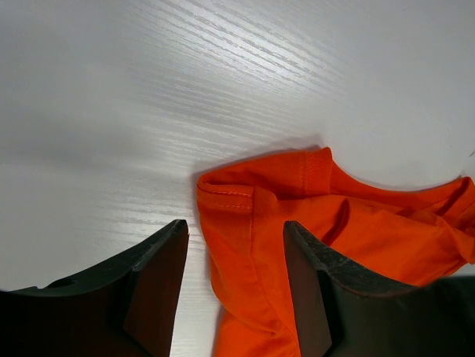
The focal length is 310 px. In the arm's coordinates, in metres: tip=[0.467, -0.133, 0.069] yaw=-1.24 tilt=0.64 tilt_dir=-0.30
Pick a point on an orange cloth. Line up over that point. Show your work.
Orange cloth: at (414, 237)
Spot straight below the gripper: (211, 198)
Gap right in the image ~ 0.169 m
Gap up in the image ~ -0.059 m
Image right, in the arm's axes = (cos(yaw), sin(yaw)) = (cos(-1.24), sin(-1.24)) = (0.325, -0.946)
Image up, in the arm's axes = (-sin(yaw), cos(yaw)) = (0.946, 0.325)
Move = gap right * image right + gap up * image up = 0.169 * (0.325, -0.946) + (-0.059) * (0.946, 0.325) = (-0.001, -0.179) m
New position = tip + move = (0.467, -0.133) + (-0.001, -0.179) = (0.466, -0.312) m
Length of the move = sqrt((-0.001)**2 + (-0.179)**2) = 0.179 m
Lined up to begin with (within 0.02 m)? 0.179 >= 0.02, so no
